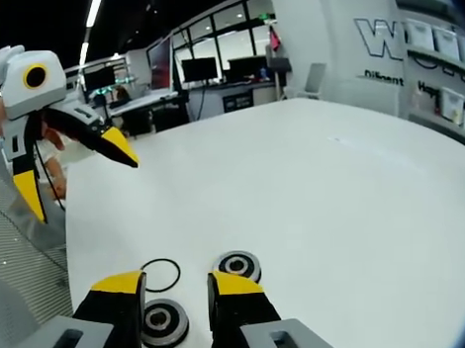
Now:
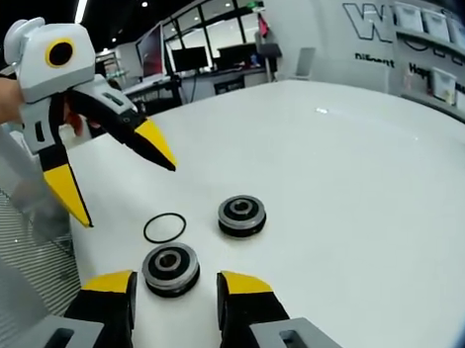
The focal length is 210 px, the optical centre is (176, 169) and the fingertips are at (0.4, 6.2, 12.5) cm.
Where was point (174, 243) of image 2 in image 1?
[166, 298]
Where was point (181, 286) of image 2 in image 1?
[171, 342]
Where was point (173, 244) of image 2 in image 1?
[165, 300]
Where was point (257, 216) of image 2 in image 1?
[253, 274]
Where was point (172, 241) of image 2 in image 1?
[166, 293]
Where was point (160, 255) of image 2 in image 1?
[151, 312]
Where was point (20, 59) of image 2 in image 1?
[3, 82]
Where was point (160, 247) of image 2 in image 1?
[153, 302]
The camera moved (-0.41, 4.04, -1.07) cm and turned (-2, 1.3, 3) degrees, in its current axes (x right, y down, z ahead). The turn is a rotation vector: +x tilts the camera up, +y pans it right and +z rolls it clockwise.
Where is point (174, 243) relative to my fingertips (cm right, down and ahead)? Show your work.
In image 1: (166, 298)
Lens distortion: too large to triangulate
Estimated depth ≈ 15.8 cm
Right of the camera ≈ -0.2 cm
Down from the camera ≈ 5.8 cm
Offset = (right, down, depth) - fingertips = (-0.2, 5.8, 15.8) - (0.4, 6.2, 12.5) = (-0.6, -0.4, 3.3) cm
Between the fingers? no
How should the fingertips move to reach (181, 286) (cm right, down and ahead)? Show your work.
In image 1: (171, 342)
Lens distortion: too large to triangulate
Estimated depth ≈ 12.6 cm
Right of the camera ≈ 0.3 cm
Down from the camera ≈ 7.8 cm
Offset = (right, down, depth) - fingertips = (0.3, 7.8, 12.6) - (0.4, 6.2, 12.5) = (-0.1, 1.6, 0.1) cm
Between the fingers? maybe
